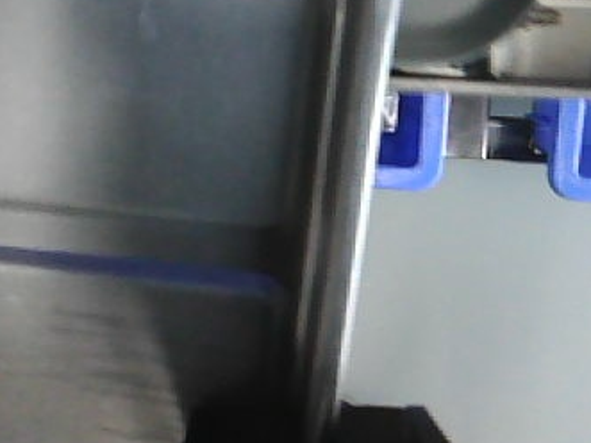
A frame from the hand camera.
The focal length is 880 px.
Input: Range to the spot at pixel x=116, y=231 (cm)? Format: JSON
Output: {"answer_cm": 12.7}
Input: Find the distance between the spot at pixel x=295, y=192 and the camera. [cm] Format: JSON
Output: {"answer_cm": 12.5}
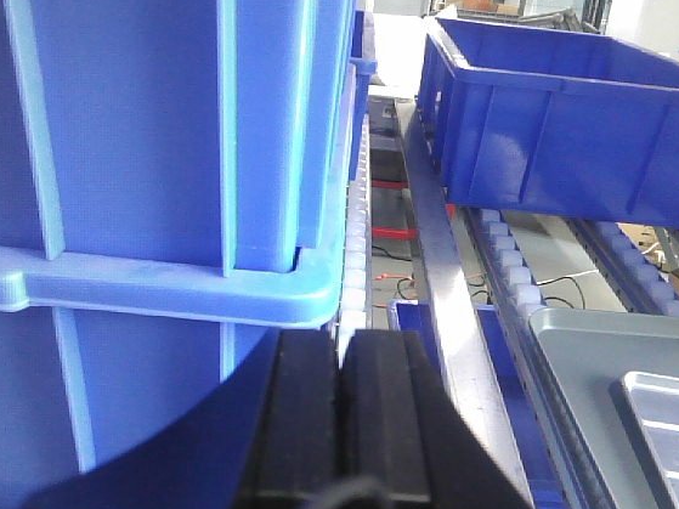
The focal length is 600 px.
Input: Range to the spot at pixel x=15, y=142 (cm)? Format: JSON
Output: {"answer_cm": 21.9}
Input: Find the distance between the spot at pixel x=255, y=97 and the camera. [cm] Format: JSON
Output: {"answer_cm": 21.6}
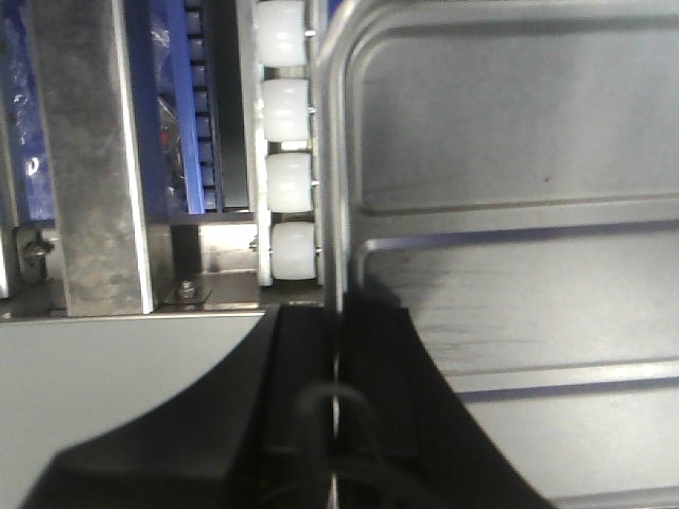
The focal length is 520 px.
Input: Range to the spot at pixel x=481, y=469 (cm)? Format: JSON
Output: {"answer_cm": 6.3}
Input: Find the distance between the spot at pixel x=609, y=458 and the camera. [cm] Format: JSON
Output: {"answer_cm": 14.3}
